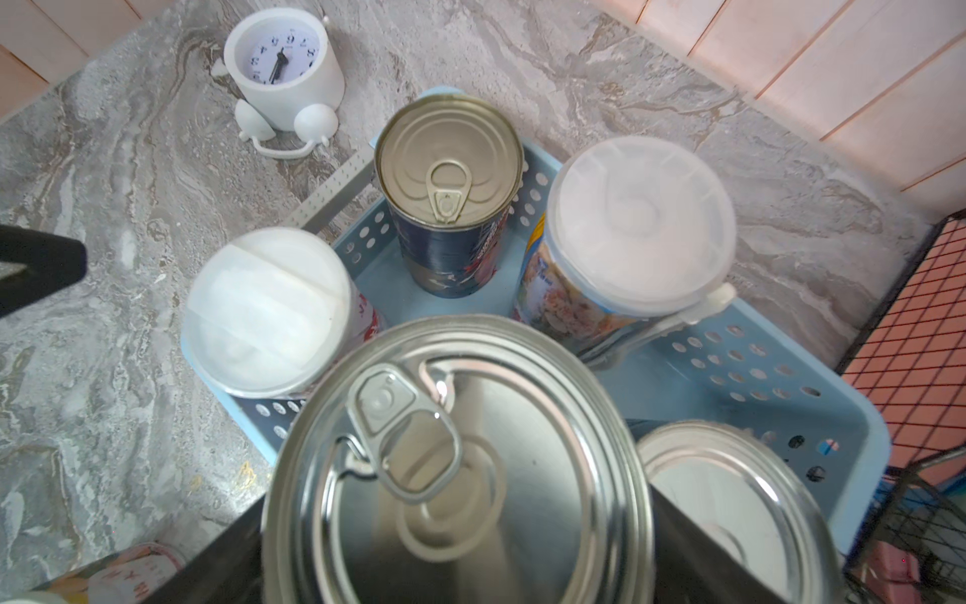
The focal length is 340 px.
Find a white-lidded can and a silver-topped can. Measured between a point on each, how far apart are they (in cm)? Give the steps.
White-lidded can: at (279, 313), depth ≈ 13.9 cm
Silver-topped can: at (448, 149), depth ≈ 17.5 cm
Gap in the image plane ≈ 10.3 cm
Depth gap = 17.5 − 13.9 = 3.6 cm
Distance = √(gap in the image plane² + depth gap²) = √(10.3² + 3.6²) = 10.9 cm
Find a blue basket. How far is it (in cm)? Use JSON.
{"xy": [729, 372], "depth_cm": 21.5}
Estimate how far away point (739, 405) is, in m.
0.23
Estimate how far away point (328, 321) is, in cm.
13.7
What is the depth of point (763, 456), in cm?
13.1
